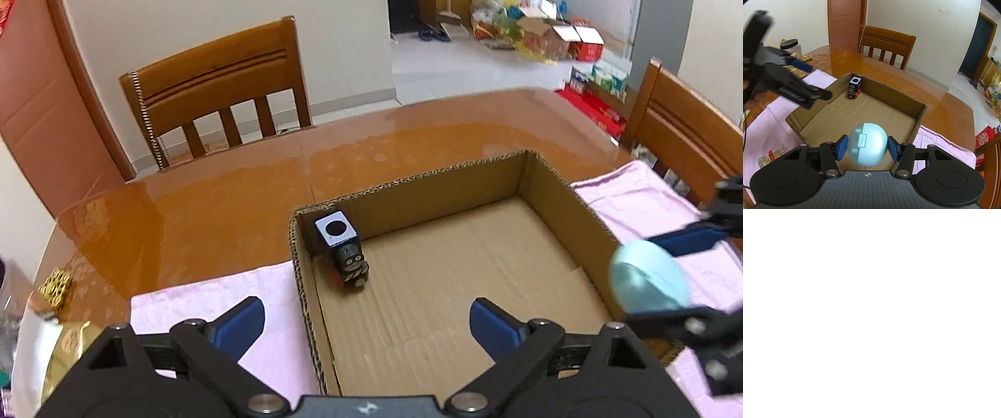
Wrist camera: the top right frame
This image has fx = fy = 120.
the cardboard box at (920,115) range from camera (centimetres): 28.1
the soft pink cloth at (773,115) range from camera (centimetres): 30.8
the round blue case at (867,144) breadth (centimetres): 4.5
